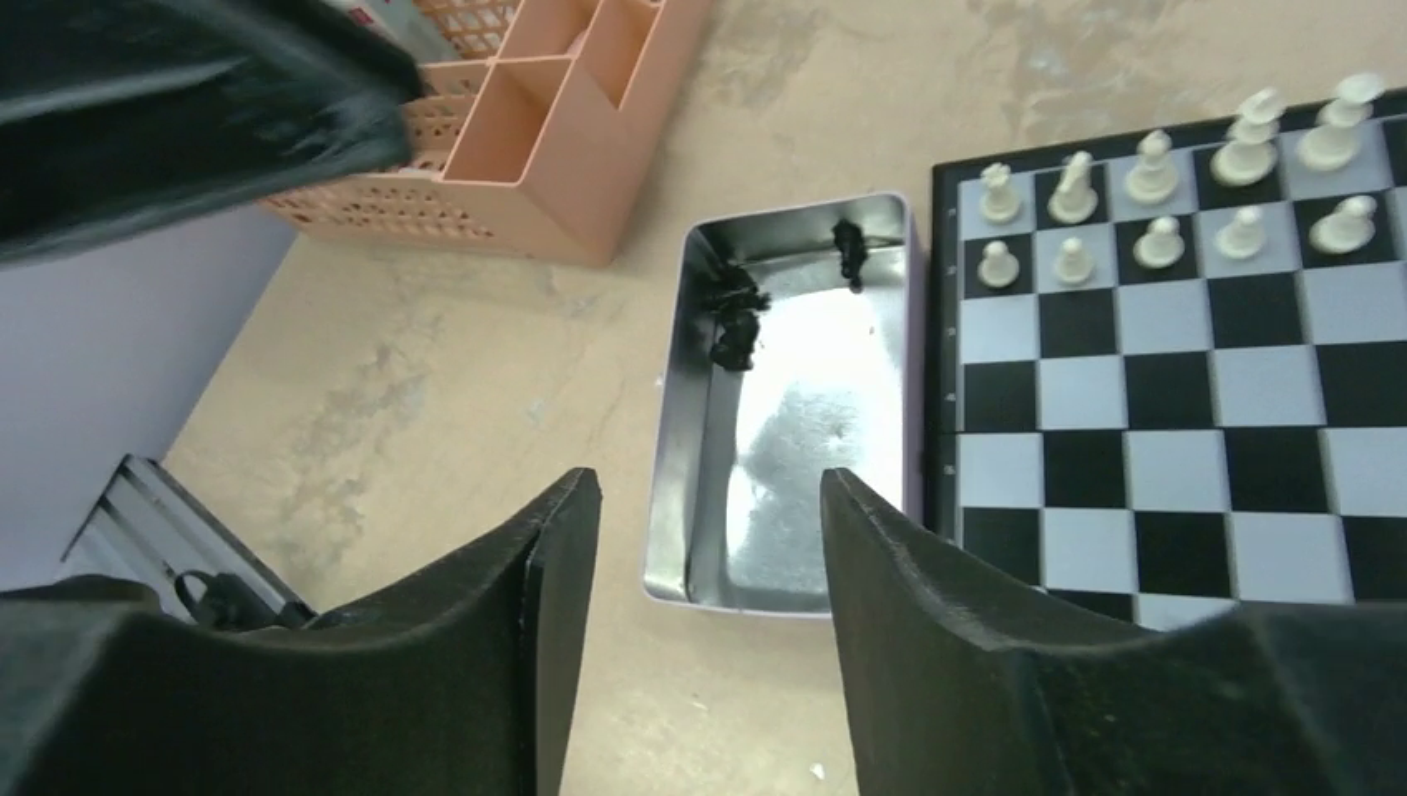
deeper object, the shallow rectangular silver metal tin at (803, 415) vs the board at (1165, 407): shallow rectangular silver metal tin
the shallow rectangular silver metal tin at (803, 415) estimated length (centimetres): 19.4
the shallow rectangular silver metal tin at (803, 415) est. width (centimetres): 12.1
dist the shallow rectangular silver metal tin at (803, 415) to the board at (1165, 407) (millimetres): 155
